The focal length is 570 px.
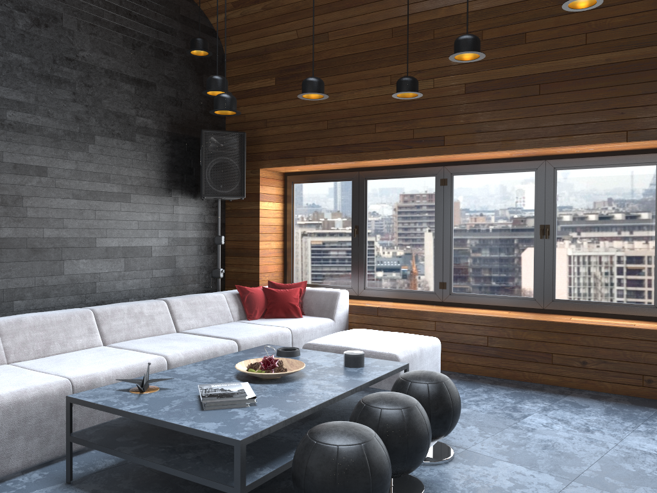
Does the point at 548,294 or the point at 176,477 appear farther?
the point at 548,294

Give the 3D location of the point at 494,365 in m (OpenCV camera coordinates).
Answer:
(1.45, 1.04, 4.94)

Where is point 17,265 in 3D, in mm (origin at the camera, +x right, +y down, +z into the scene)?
(-2471, 159, 4513)

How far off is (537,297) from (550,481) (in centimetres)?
255

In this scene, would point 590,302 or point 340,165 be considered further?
point 340,165

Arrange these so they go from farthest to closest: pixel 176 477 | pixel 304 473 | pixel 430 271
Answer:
pixel 430 271
pixel 176 477
pixel 304 473

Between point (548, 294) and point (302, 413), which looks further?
point (548, 294)

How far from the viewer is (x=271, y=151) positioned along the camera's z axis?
621 cm

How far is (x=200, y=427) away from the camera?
7.72ft

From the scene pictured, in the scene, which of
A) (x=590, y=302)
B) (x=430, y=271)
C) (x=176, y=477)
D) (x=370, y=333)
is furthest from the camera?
(x=430, y=271)

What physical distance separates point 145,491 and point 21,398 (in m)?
0.80

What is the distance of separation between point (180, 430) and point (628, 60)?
416cm

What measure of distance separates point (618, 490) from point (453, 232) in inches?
124

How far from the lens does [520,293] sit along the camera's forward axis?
5275 millimetres

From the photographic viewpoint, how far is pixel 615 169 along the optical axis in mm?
4848

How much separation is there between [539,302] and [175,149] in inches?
153

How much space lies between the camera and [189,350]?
153 inches

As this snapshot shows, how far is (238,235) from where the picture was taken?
6.46 m

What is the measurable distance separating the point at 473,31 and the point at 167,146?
3.15 metres

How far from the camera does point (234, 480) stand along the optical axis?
2.22m

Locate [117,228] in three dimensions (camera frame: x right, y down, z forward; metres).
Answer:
(-1.97, -0.15, 5.31)

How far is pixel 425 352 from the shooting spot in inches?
163

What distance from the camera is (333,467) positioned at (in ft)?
6.94
